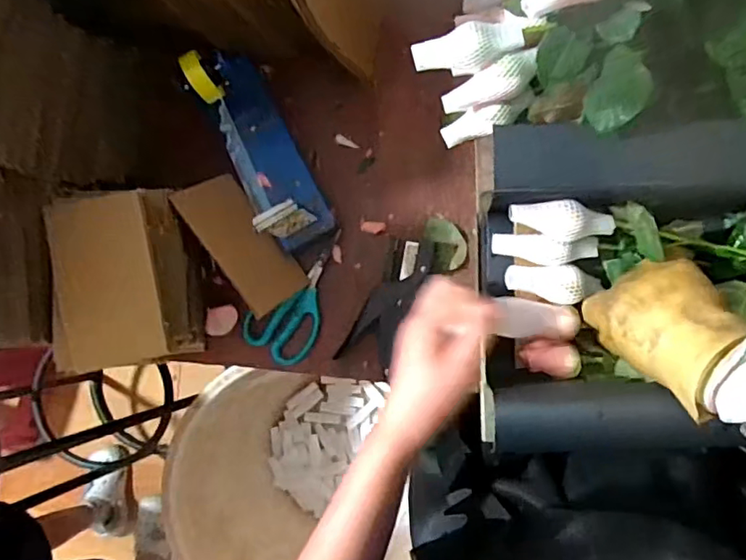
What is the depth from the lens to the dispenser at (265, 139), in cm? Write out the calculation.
Edge pixels: (195, 51), (303, 247)
Real size across the line of sight ~ 21.3 cm
Apparent size = sqrt((303 - 195)**2 + (247 - 51)**2) = 224 px
Focal length ~ 570 px
Depth = focal length * real size / apparent size = 570 * 21.3 / 224 = 54.2 cm
